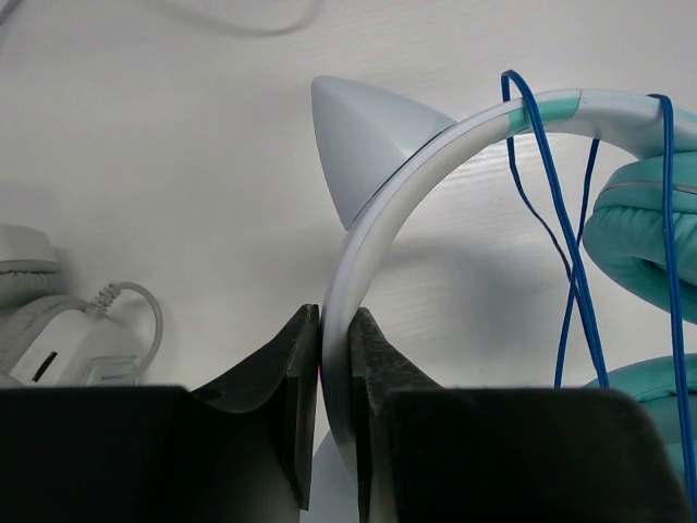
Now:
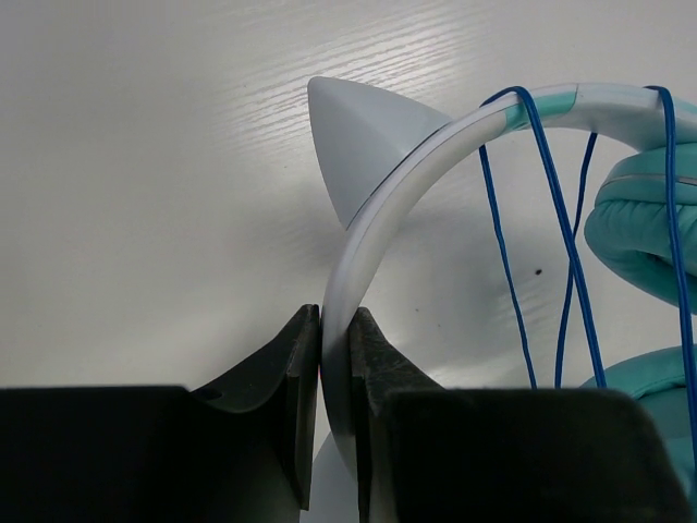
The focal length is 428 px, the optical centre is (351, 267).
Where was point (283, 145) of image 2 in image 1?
[424, 241]
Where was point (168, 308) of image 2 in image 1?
hidden
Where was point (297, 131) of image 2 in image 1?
[437, 231]
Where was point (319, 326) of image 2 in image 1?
on the gripper
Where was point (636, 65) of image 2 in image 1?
out of view
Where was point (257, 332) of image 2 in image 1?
hidden
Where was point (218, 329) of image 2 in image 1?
hidden
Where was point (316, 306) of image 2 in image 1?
on the gripper
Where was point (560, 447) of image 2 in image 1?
on the gripper
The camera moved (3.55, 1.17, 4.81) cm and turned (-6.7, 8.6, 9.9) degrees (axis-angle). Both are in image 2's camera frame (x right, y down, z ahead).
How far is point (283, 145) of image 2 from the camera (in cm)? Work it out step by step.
In image 1: (424, 241)
Lens distortion: small
Without the rotation = (424, 241) rotated by (6.7, -8.6, -9.9) degrees = (350, 184)
Disparity in x = 350 − 283 = 67 px
Pixels from centre = 350 − 351 = -1 px
Depth = (focal length × move right − pixels from centre × move ahead) / disparity = (428 × 3.55 − (-1) × 4.81) / 67 = (1519.4 − (-4.81)) / 67 = 1524.21 / 67 = 22.7 cm
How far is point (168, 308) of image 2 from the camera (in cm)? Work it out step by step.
In image 1: hidden, so can't triangulate
Depth ≈ 22.7 cm
